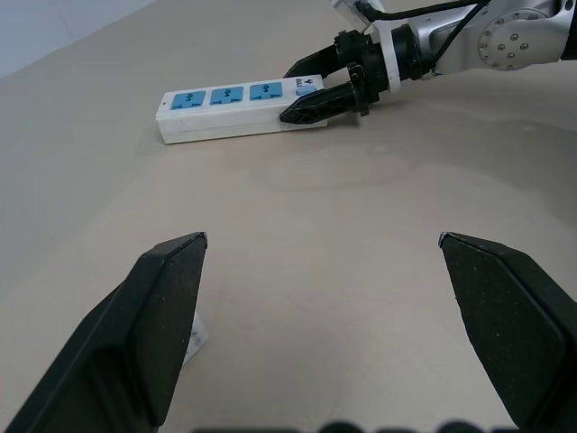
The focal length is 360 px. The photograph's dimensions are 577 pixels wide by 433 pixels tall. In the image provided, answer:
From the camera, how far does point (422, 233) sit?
25.6 cm

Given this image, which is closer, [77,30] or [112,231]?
[112,231]

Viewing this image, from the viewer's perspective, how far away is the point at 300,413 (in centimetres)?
18.5

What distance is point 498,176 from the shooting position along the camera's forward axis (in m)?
0.287

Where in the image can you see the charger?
(196,336)

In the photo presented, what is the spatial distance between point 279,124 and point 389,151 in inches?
4.42

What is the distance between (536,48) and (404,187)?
0.156 metres

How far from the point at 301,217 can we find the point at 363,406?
0.140 metres

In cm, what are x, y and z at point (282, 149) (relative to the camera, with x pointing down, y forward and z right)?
(-6.7, 34.3, -0.6)

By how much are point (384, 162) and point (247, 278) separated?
16.0 cm

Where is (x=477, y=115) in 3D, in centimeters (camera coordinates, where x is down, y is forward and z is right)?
(-10.2, 34.6, 18.5)

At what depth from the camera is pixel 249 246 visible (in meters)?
0.265

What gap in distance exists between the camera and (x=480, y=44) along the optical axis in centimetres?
29.5

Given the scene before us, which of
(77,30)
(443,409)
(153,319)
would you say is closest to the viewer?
(153,319)

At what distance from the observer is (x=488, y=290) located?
79 mm

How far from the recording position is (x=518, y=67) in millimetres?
301

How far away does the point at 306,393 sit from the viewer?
191mm

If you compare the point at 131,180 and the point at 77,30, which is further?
the point at 77,30
